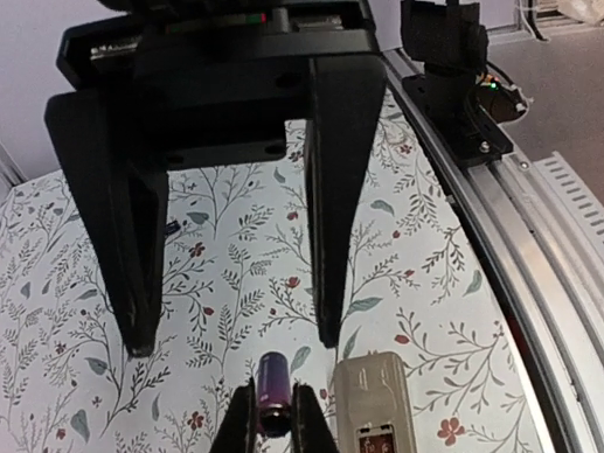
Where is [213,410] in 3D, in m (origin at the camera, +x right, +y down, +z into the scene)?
(-0.065, 0.142, 0.278)

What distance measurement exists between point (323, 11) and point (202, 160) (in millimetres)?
74

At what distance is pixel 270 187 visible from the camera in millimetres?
440

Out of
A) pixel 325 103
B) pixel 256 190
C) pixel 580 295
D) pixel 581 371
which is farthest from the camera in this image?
pixel 256 190

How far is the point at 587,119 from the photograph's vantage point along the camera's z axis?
0.388 meters

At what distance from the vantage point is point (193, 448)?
259 millimetres

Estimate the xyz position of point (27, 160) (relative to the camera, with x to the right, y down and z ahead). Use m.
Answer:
(-0.544, -0.125, 0.652)

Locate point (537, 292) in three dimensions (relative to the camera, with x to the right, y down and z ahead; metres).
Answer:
(0.188, 0.055, 0.278)

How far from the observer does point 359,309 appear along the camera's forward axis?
12.31 inches

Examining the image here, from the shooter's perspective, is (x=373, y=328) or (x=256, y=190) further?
(x=256, y=190)

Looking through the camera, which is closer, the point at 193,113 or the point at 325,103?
the point at 325,103

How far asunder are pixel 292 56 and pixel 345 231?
49 mm

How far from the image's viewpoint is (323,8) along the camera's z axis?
107 mm

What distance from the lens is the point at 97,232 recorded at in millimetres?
99

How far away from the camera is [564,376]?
0.749ft

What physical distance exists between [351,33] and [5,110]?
2.449 ft

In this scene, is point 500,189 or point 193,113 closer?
point 193,113

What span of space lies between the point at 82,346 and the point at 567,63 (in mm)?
727

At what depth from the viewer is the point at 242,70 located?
0.102 meters

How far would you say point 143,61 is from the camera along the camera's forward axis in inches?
3.89

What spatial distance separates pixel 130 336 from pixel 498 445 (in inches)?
9.36

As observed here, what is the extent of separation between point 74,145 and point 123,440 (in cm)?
27.6

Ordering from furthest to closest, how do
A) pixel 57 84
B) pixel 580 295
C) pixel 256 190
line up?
pixel 57 84, pixel 256 190, pixel 580 295
